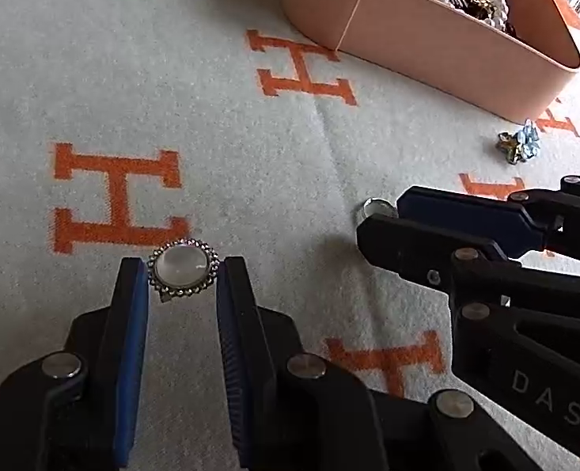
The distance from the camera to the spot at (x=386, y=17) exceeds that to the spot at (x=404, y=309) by 3.6 centimeters.
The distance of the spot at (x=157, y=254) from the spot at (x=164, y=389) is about 4.1 centimeters.
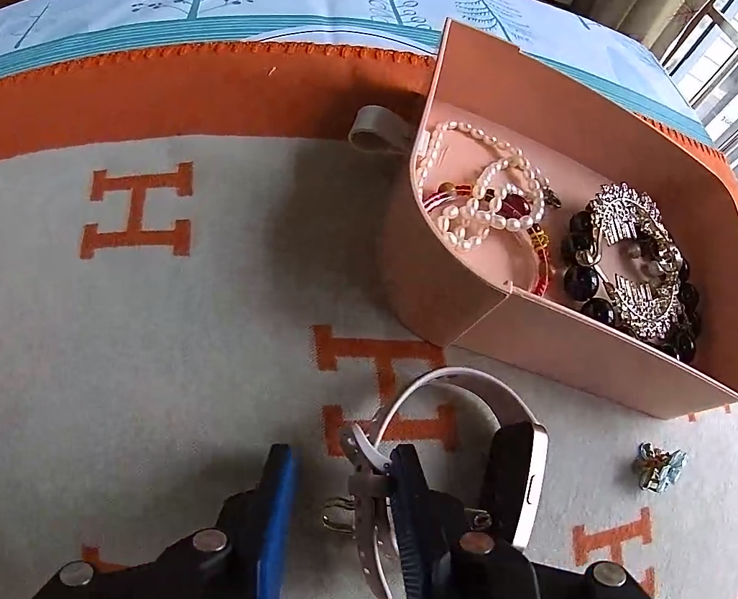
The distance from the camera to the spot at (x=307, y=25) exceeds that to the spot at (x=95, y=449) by 10.7 centimeters.
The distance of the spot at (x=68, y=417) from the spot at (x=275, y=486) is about 8.4 centimeters.
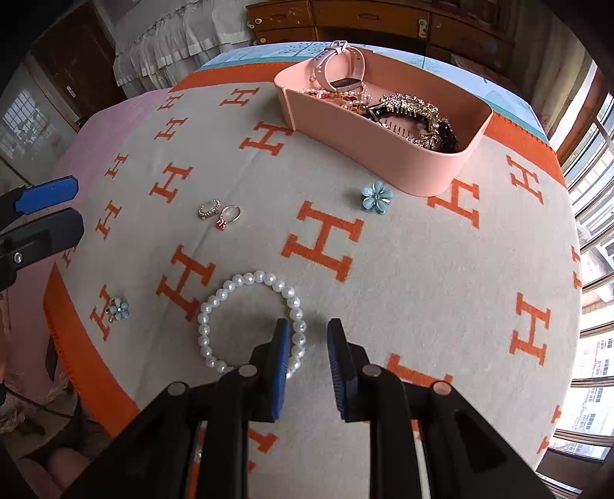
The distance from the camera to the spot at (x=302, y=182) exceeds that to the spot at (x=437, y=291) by 4.1 centimeters.
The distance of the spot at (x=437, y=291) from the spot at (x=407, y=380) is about 5.8 centimeters.
